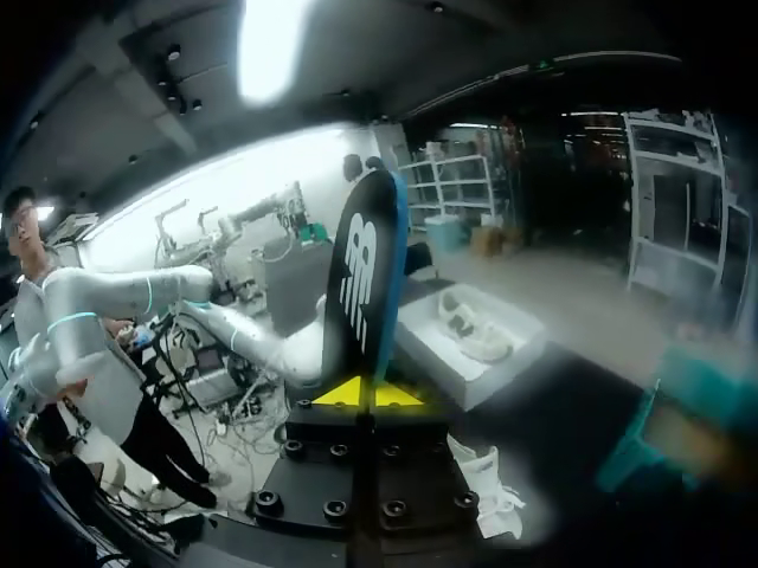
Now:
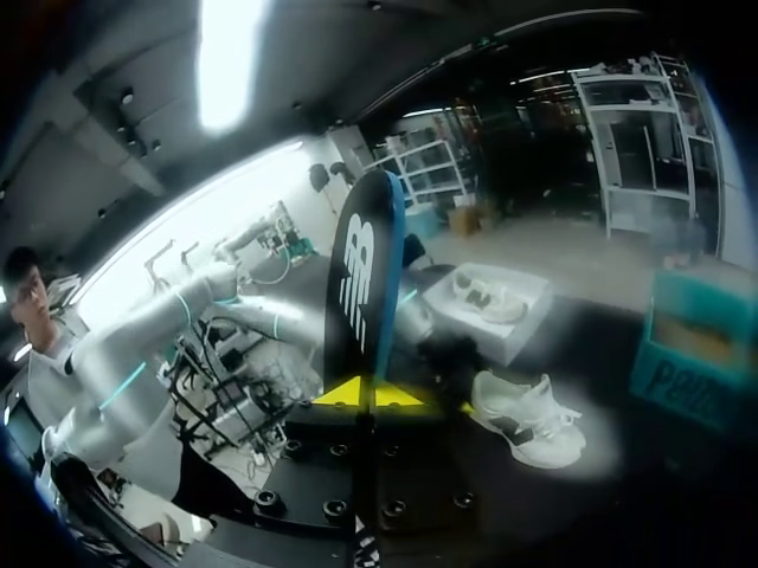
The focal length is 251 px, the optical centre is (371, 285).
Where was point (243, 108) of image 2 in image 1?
[284, 85]
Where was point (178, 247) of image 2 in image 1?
[194, 208]
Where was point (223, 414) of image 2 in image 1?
[197, 378]
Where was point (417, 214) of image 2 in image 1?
[440, 224]
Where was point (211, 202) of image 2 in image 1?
[240, 171]
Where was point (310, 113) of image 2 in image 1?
[356, 102]
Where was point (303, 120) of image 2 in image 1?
[348, 108]
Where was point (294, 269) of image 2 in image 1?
[299, 253]
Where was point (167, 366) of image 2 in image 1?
[157, 319]
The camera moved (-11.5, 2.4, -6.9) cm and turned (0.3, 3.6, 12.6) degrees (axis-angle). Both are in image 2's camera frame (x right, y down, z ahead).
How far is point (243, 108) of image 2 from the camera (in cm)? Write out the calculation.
Match in image 1: (284, 85)
Lens distortion: too large to triangulate
Depth: about 283.6 cm
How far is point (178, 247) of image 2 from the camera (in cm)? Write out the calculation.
Match in image 1: (194, 208)
Lens distortion: too large to triangulate
Depth: about 325.5 cm
